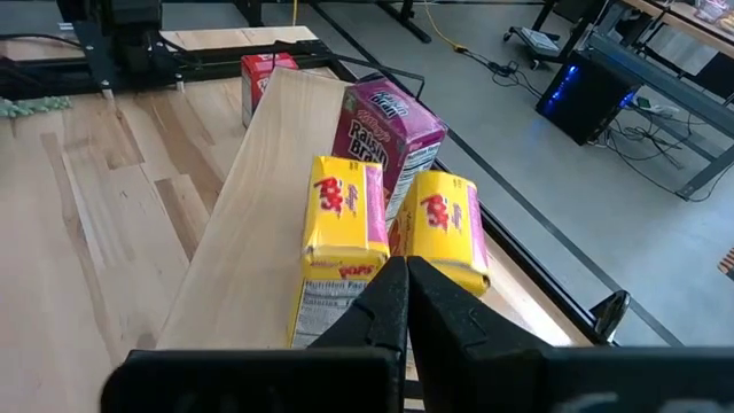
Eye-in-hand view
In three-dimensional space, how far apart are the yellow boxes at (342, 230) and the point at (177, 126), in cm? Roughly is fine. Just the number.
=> 52
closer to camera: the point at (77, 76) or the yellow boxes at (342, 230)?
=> yellow boxes at (342, 230)
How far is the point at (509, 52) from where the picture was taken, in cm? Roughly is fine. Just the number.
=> 368
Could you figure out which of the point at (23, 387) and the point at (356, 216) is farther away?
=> point at (23, 387)
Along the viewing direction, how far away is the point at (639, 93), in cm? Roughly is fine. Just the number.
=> 281
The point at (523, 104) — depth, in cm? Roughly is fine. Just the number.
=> 297
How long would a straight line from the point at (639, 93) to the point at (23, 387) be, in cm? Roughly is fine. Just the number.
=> 355
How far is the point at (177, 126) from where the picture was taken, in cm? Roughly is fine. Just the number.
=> 58
